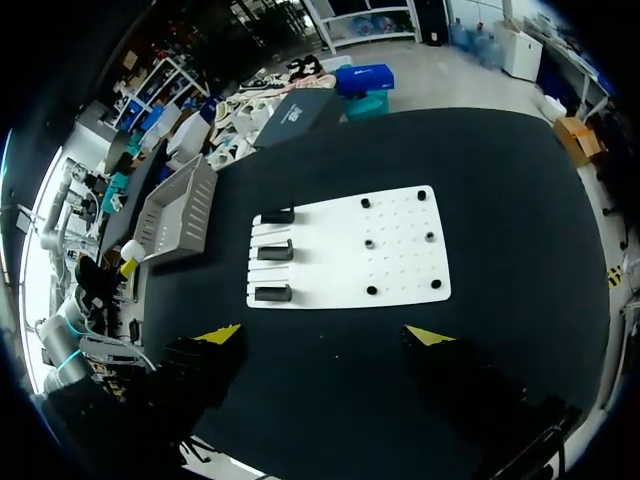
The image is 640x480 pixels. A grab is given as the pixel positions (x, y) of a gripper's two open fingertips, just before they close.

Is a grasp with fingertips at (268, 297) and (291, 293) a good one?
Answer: No

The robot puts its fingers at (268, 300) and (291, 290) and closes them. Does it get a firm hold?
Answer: No

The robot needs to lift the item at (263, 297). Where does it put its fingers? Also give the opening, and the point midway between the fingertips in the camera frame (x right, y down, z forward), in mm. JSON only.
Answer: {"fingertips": [[279, 281], [279, 309]], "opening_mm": 41, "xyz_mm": [-65, 64, 296]}

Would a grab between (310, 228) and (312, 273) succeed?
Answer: No

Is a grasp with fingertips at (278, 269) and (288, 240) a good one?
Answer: Yes

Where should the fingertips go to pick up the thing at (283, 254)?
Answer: [[281, 268], [282, 242]]

